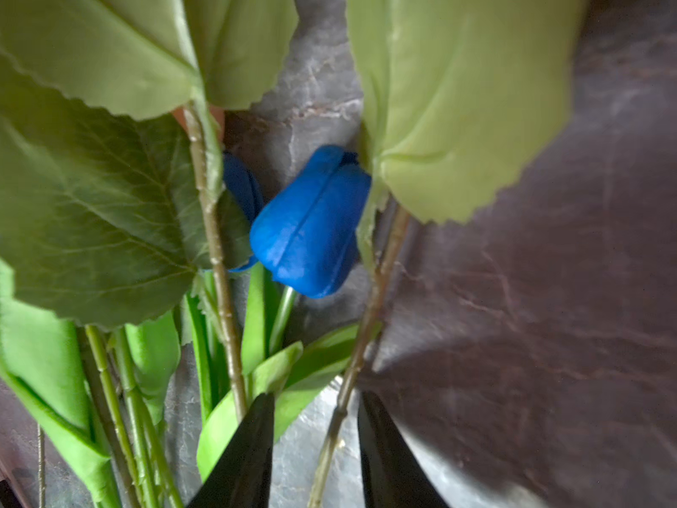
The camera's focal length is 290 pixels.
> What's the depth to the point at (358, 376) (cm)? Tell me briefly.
Looks like 10.8 centimetres.
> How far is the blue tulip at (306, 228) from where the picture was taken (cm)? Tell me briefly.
It's roughly 7.9 centimetres from the lens.
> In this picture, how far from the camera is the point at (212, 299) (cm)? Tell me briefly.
It's roughly 9.4 centimetres from the lens.
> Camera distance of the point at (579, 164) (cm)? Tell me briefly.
I'd estimate 7.8 centimetres.
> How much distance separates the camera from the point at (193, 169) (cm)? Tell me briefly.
Depth: 8.2 centimetres.
